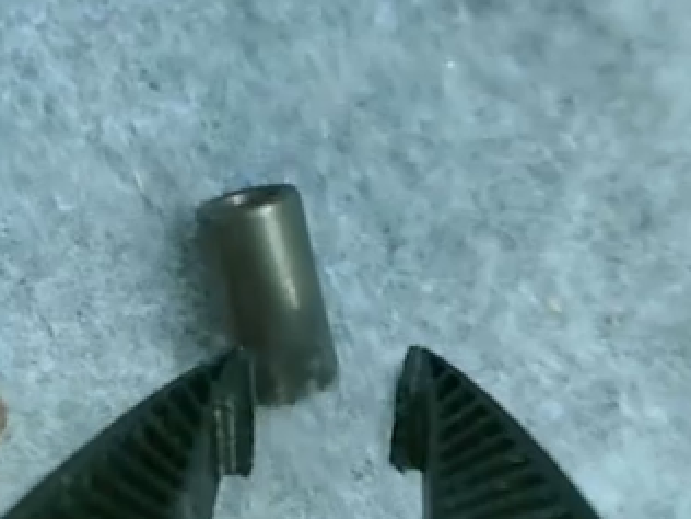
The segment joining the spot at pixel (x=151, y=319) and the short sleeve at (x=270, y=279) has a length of 0.030 metres.
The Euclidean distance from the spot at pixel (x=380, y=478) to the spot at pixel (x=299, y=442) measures 0.017 metres.
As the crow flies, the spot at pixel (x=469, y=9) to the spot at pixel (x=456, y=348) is 0.060 metres.
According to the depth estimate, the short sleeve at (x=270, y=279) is 0.125 metres from the camera.
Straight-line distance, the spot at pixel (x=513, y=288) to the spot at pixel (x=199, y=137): 0.061 metres.
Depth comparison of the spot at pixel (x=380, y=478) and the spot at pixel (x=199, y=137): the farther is the spot at pixel (x=380, y=478).
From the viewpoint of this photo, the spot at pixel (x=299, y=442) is 0.150 metres away.
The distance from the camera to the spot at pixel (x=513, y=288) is 0.140 metres.
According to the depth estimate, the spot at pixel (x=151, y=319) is 0.142 metres from the camera.
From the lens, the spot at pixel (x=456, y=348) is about 0.144 metres away.
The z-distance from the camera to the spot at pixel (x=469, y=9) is 0.126 metres.
